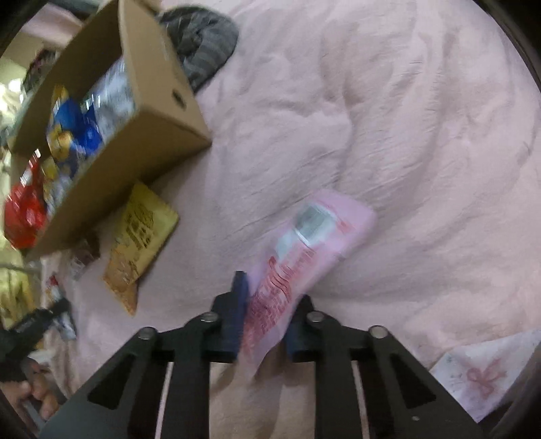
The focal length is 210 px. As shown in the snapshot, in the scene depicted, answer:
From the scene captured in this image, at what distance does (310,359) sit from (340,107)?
0.160m

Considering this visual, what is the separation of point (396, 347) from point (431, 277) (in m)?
0.065

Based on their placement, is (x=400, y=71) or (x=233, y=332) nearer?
(x=233, y=332)

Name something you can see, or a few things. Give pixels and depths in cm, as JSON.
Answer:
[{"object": "pink packet", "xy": [304, 250], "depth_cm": 8.5}]

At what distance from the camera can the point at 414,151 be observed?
0.323 feet

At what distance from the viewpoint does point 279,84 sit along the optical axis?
0.478 ft

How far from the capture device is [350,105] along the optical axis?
0.128 meters

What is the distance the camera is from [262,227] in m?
0.129

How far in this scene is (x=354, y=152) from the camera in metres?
0.112

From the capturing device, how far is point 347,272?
0.343ft

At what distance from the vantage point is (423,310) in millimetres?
90

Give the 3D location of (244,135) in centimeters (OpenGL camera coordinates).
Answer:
(-1.3, 6.7, -14.7)

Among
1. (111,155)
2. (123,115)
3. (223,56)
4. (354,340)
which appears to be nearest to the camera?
(354,340)

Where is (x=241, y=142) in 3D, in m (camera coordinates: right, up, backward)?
(-0.015, 0.061, -0.146)

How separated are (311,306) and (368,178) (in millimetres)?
74

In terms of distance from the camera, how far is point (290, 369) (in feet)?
0.324

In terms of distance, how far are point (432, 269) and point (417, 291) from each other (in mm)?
16

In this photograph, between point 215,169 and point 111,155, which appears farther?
point 215,169
